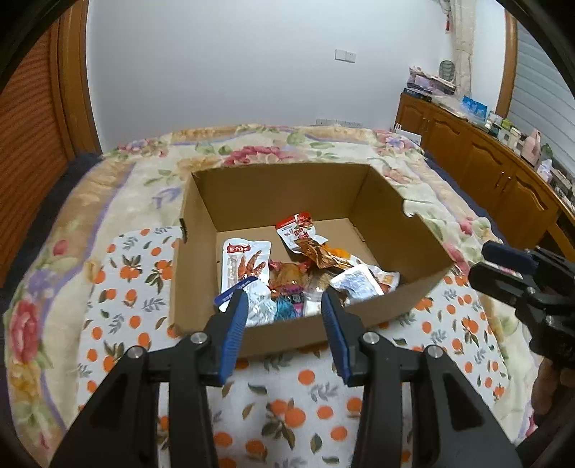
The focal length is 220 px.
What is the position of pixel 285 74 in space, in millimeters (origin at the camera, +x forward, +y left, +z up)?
(1288, -1, 1201)

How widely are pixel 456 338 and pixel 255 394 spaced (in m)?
0.33

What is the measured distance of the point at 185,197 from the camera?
10.06 inches

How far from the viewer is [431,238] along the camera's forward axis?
251mm

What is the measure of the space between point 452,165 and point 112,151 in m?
1.95

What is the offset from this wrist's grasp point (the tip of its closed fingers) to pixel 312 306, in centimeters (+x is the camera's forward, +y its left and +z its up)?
(14.2, -3.4, -5.1)

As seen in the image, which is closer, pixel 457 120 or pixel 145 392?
pixel 145 392

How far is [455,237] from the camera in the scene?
0.46 meters

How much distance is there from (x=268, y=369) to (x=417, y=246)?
259mm

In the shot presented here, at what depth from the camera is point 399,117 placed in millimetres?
1596

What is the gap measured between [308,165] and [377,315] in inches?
9.70

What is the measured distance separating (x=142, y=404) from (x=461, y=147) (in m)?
1.71

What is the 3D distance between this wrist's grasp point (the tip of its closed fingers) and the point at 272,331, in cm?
6.1

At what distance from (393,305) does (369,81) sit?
1882 millimetres

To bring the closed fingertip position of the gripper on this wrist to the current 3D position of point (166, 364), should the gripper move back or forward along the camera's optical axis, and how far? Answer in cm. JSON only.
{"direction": "back", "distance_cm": 6.8}

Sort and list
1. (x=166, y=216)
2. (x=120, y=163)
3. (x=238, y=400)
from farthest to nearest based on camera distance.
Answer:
(x=120, y=163) > (x=166, y=216) > (x=238, y=400)

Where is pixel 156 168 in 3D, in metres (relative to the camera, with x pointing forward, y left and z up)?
(0.593, 0.411, 0.225)

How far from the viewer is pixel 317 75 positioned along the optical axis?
132.6cm

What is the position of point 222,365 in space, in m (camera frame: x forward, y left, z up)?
(0.067, 0.023, -0.045)

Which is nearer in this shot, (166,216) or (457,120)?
(166,216)

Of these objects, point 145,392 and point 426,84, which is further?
point 426,84

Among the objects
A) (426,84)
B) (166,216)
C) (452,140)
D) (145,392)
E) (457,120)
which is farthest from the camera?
(426,84)

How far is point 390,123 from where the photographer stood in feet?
5.54

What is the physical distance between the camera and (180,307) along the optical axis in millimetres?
168

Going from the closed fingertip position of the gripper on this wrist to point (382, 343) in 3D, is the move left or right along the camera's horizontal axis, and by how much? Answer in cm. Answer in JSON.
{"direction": "right", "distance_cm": 3.7}

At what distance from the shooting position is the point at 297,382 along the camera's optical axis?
0.23m

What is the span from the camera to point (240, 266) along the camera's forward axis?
0.32m
